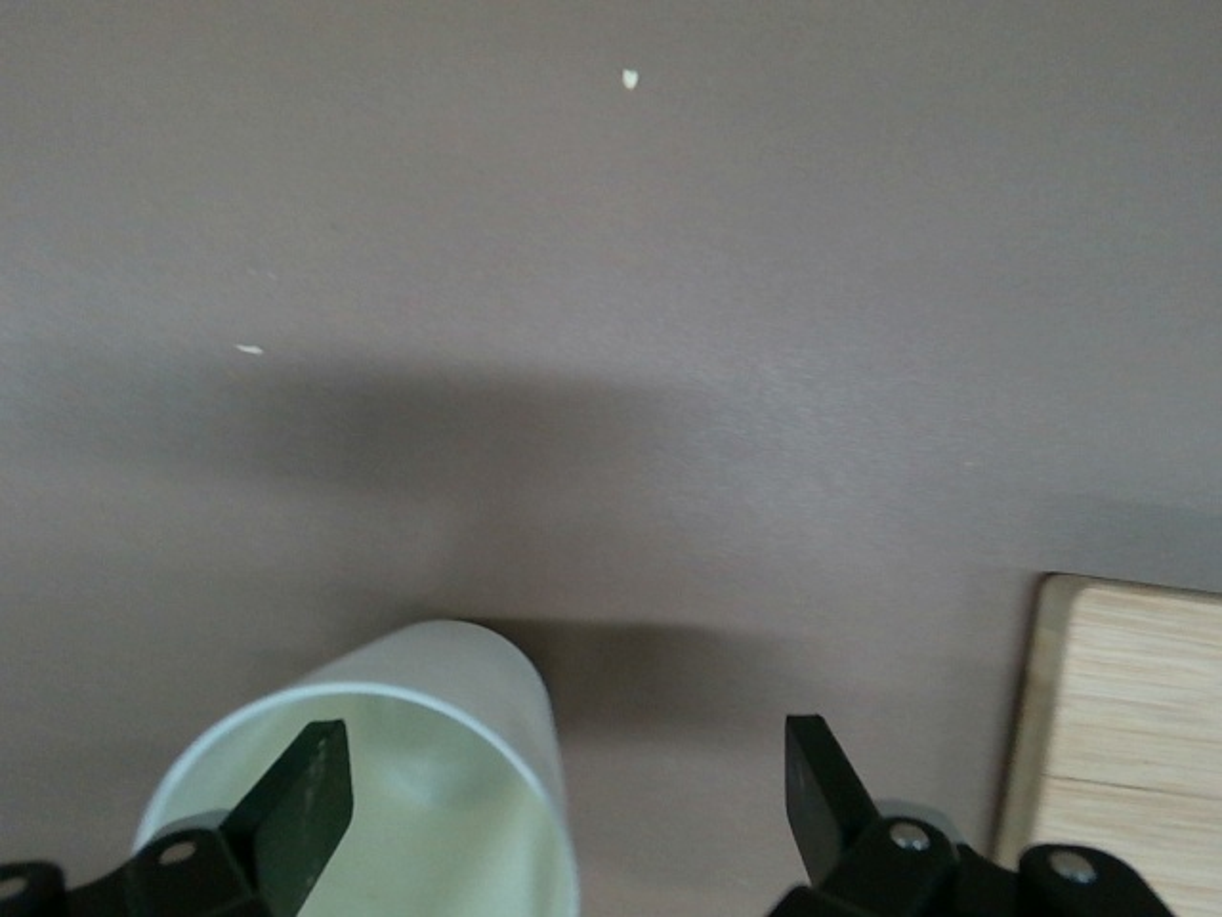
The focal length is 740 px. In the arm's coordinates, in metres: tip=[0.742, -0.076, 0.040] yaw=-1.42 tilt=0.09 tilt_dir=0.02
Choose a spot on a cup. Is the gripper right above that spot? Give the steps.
Cup: at (455, 831)
Spot straight below the gripper: (566, 730)
Error right in the picture ~ -0.033 m
Error up in the picture ~ -0.044 m
Picture right, in the arm's axes = (cos(yaw), sin(yaw)) = (cos(-1.42), sin(-1.42)) = (0.150, -0.989)
Picture up, in the arm's axes = (-sin(yaw), cos(yaw)) = (0.989, 0.150)
Move = error right * picture right + error up * picture up = -0.033 * (0.150, -0.989) + (-0.044) * (0.989, 0.150) = (-0.048, 0.026) m
Goal = tip + move = (0.742, -0.076) + (-0.048, 0.026) = (0.694, -0.050) m
Distance to move = sqrt((-0.048)**2 + 0.026**2) = 0.055 m
Lined up (within 0.02 m)? 0.055 >= 0.02, so no
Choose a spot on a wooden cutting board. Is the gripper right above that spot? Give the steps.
Wooden cutting board: at (1117, 744)
Spot straight below the gripper: (566, 730)
Error right in the picture ~ 0.144 m
Error up in the picture ~ -0.017 m
Picture right, in the arm's axes = (cos(yaw), sin(yaw)) = (cos(-1.42), sin(-1.42)) = (0.150, -0.989)
Picture up, in the arm's axes = (-sin(yaw), cos(yaw)) = (0.989, 0.150)
Move = error right * picture right + error up * picture up = 0.144 * (0.150, -0.989) + (-0.017) * (0.989, 0.150) = (0.005, -0.145) m
Goal = tip + move = (0.742, -0.076) + (0.005, -0.145) = (0.747, -0.221) m
Distance to move = sqrt(0.005**2 + (-0.145)**2) = 0.145 m
Lined up (within 0.02 m)? 0.145 >= 0.02, so no
